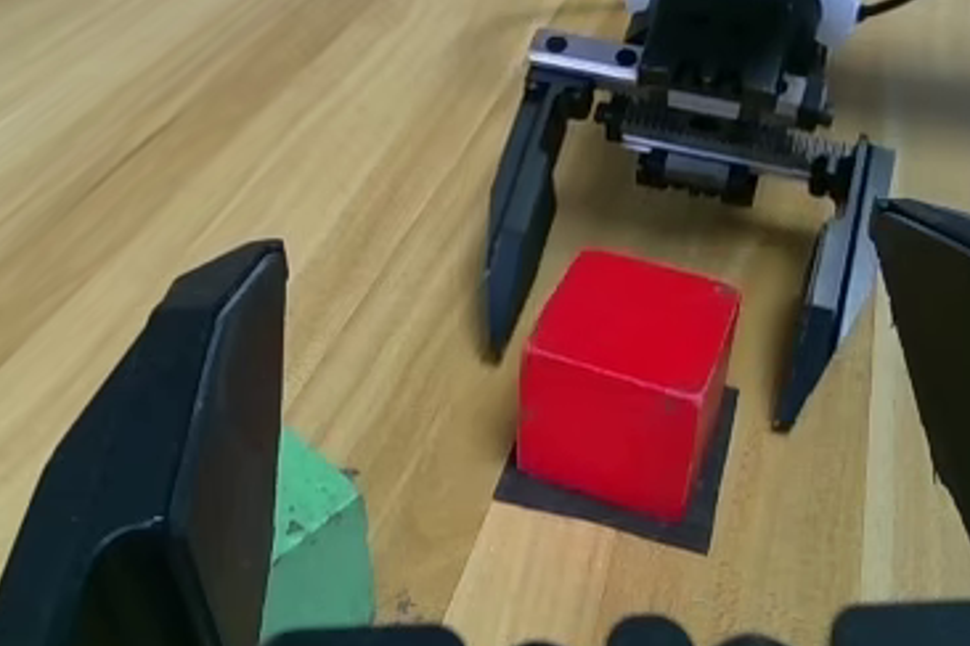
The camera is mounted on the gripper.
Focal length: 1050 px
[request] Turning the camera which way, right or left, would succeed in moving the green block at pixel (322,554) toward the centre of the frame?
[reply] left
[request] Sweeping your eyes across the image from left to right, which do you reach first, the green block at pixel (322,554) or the small matte red cube at pixel (626,356)?
[reply] the green block
[request] Picture a shutter sliding down over the image from the top. Which gets covered first: the green block at pixel (322,554) or the small matte red cube at pixel (626,356)?
[reply] the small matte red cube
[request] If objects were handed over in order from the top of the image to the bottom, which of the small matte red cube at pixel (626,356) or the green block at pixel (322,554) would be handed over last?
[reply] the green block
